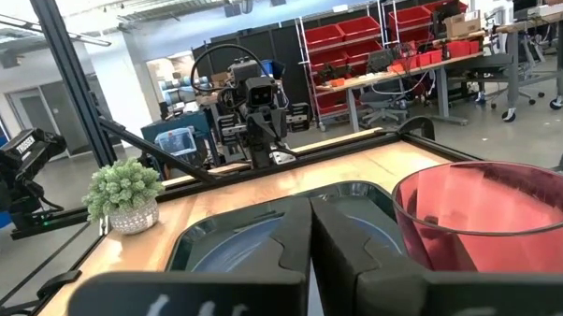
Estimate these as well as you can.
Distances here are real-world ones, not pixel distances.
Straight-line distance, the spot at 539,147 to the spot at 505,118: 88 centimeters.
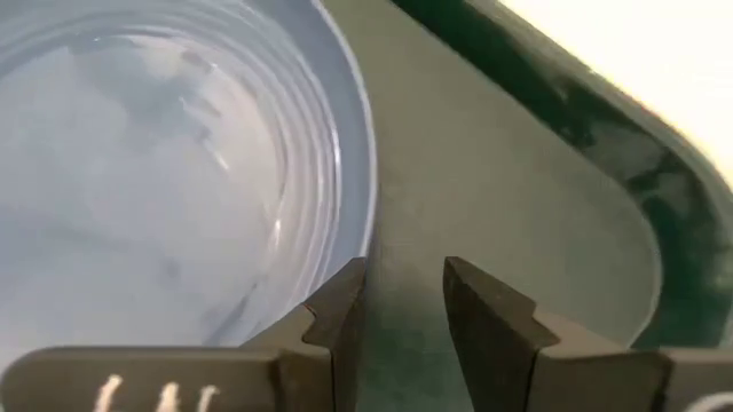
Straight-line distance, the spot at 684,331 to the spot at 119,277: 21 centimeters.
